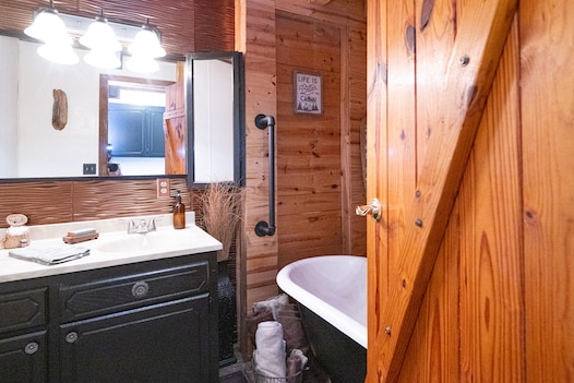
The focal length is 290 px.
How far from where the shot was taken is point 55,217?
1.39 m

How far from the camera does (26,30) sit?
1.28 metres

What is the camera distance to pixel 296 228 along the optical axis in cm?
205

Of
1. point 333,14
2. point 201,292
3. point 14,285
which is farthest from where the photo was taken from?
point 333,14

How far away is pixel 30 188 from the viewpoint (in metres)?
1.34

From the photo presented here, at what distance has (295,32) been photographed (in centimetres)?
199

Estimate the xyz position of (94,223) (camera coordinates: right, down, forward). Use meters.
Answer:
(-1.03, 0.17, 1.47)

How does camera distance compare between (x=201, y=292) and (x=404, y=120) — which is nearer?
(x=404, y=120)

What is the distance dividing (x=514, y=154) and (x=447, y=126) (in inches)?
4.6

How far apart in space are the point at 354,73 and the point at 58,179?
79.8 inches

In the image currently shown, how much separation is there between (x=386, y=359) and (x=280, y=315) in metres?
1.00

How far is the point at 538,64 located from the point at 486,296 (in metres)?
0.39

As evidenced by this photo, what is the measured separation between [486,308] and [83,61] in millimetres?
1934

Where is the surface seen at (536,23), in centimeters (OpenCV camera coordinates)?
(38, -26, 45)

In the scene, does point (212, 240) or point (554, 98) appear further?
point (212, 240)

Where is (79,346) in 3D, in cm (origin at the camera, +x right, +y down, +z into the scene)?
(-77, 57, 103)

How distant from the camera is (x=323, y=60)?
210 cm

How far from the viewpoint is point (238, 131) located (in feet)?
5.78

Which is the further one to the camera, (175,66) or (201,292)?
(175,66)

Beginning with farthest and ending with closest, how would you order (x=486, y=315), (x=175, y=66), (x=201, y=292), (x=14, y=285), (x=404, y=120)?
(x=175, y=66) → (x=201, y=292) → (x=14, y=285) → (x=404, y=120) → (x=486, y=315)

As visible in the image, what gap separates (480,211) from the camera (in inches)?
21.4

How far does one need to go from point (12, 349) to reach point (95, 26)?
1.47m

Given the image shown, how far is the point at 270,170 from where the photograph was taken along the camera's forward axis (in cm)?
170
